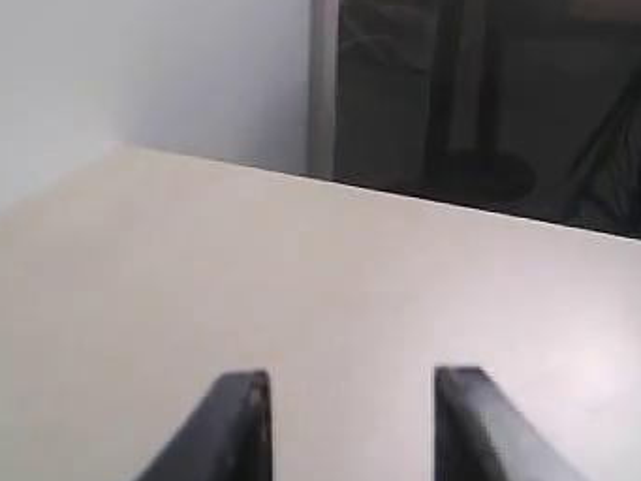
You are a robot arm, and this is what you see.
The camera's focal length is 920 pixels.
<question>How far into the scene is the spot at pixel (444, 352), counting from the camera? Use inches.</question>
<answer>27.8 inches</answer>
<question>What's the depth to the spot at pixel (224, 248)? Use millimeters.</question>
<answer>847 millimeters</answer>
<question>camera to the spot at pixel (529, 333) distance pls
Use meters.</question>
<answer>0.731 meters</answer>
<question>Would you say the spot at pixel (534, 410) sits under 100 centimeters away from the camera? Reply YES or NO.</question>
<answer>YES</answer>
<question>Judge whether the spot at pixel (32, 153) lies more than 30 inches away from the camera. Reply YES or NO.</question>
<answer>YES</answer>
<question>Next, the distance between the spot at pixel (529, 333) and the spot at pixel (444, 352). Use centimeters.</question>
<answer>7.5 centimeters</answer>
